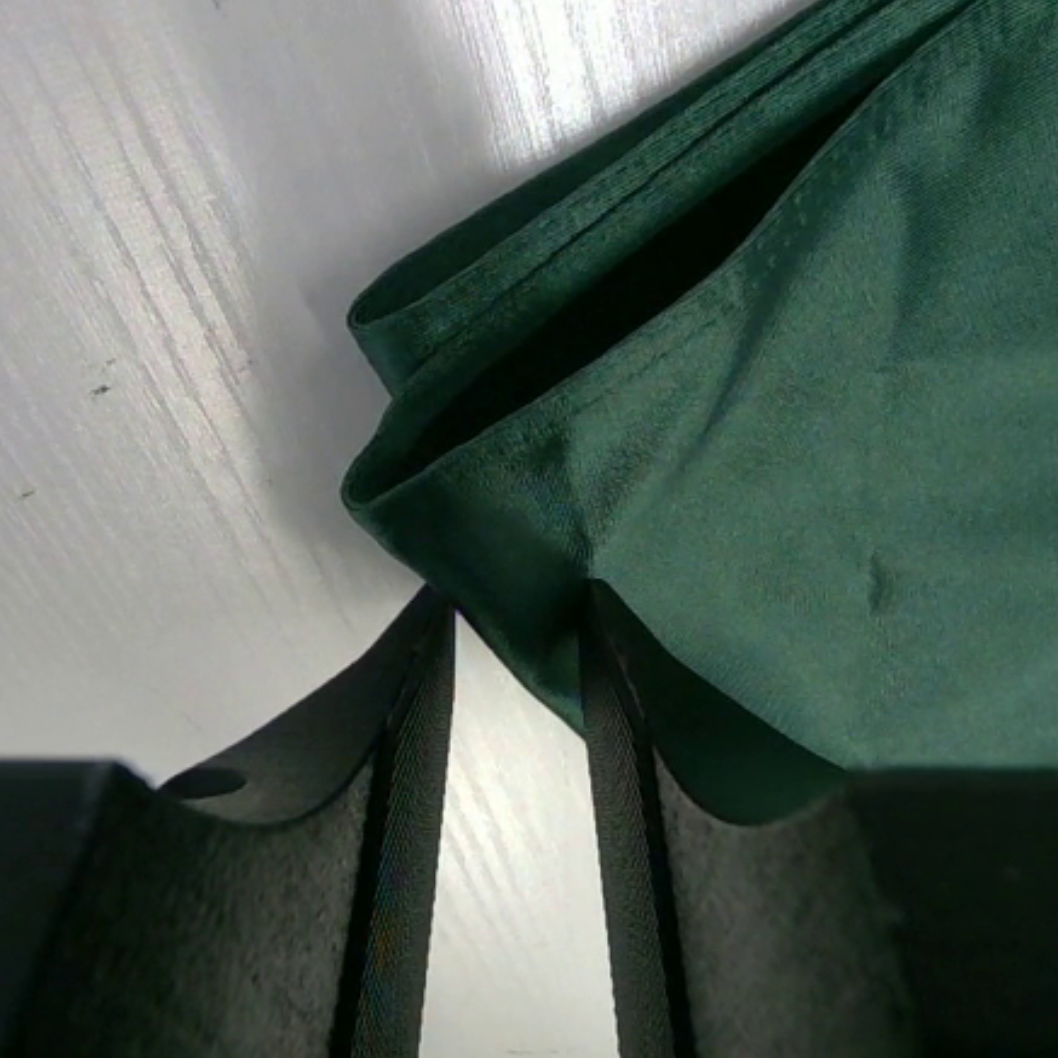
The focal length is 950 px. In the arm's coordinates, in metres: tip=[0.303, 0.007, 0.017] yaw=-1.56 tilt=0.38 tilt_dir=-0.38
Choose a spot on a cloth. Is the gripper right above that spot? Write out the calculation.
Cloth: pixel (889, 357)
Going straight down, the gripper lands at: (510, 593)
Error right in the image ~ 0.060 m
Error up in the image ~ 0.034 m
Image right, in the arm's axes = (cos(yaw), sin(yaw)) = (cos(-1.56), sin(-1.56)) = (0.011, -1.000)
Image up, in the arm's axes = (-sin(yaw), cos(yaw)) = (1.000, 0.011)
Move = error right * image right + error up * image up = 0.060 * (0.011, -1.000) + 0.034 * (1.000, 0.011) = (0.035, -0.060) m
Goal = tip + move = (0.303, 0.007) + (0.035, -0.060) = (0.338, -0.053) m
Distance to move = sqrt(0.035**2 + (-0.060)**2) = 0.069 m
Lined up (within 0.02 m)? 0.069 >= 0.02, so no
